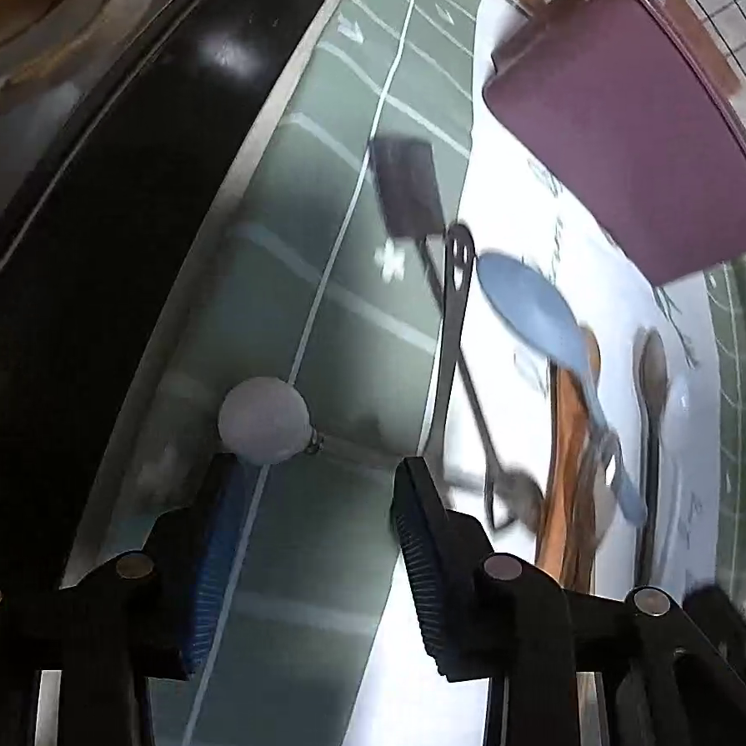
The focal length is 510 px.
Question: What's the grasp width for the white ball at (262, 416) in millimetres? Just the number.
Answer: 23

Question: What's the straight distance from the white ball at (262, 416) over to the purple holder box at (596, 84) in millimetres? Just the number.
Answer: 213

